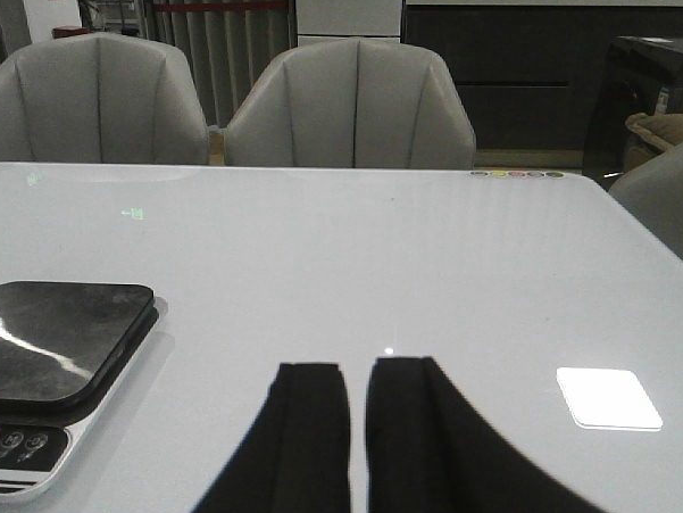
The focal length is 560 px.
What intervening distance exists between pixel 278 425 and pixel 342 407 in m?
0.012

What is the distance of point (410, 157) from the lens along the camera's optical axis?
109.9 centimetres

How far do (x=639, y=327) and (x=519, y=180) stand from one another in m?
0.383

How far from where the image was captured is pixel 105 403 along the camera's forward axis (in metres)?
0.358

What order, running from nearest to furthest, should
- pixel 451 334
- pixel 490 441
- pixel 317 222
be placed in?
pixel 490 441, pixel 451 334, pixel 317 222

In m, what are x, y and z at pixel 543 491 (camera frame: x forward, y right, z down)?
(0.070, 0.025, 0.029)

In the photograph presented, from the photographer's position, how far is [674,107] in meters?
1.563

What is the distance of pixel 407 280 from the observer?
55.0cm

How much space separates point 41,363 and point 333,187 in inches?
19.52

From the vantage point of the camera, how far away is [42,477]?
0.990 ft

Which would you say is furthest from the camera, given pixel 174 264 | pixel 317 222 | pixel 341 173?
pixel 341 173

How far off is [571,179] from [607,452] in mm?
550

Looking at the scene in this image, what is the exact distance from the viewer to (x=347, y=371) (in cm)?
42.2

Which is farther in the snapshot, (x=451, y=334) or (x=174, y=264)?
(x=174, y=264)

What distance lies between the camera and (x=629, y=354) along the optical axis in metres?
0.443

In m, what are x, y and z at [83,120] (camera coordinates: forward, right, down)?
(1.156, -0.529, -0.280)

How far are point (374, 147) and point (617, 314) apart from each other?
0.717 metres

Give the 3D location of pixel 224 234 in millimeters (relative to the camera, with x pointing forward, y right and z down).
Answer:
(648, -135, -25)

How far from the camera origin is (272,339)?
0.458 m

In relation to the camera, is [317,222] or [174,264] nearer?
[174,264]

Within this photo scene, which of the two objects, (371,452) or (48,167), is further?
(48,167)

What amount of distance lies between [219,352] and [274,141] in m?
0.731

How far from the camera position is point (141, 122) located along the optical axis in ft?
3.712
